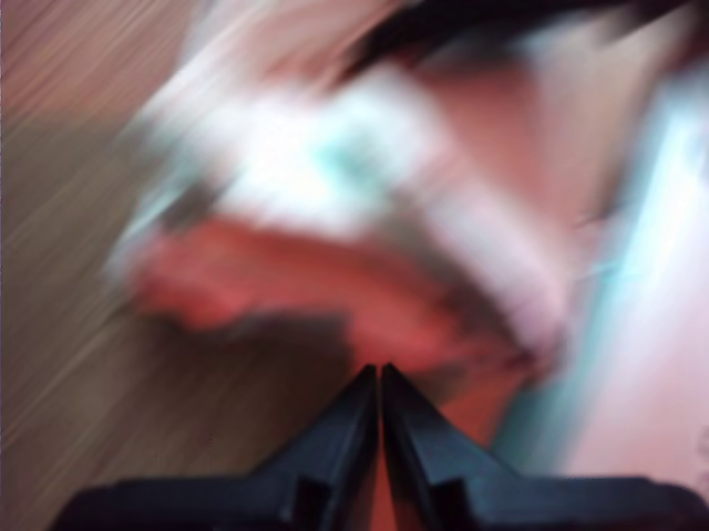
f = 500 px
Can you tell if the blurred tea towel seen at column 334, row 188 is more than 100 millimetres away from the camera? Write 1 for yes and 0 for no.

1

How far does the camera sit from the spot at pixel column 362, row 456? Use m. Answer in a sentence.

Measured from the camera, the spot at pixel column 362, row 456 is 0.100 metres away.

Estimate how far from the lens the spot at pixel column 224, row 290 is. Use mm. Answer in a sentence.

In this image, the depth of the spot at pixel column 224, row 290 is roughly 129 millimetres.

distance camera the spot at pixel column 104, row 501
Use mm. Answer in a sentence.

From where the picture was taken, the spot at pixel column 104, row 501 is about 56 millimetres away.

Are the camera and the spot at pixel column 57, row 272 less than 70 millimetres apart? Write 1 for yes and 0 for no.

0

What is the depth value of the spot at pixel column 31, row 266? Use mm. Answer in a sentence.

The range from the camera to the spot at pixel column 31, row 266 is 125 millimetres.

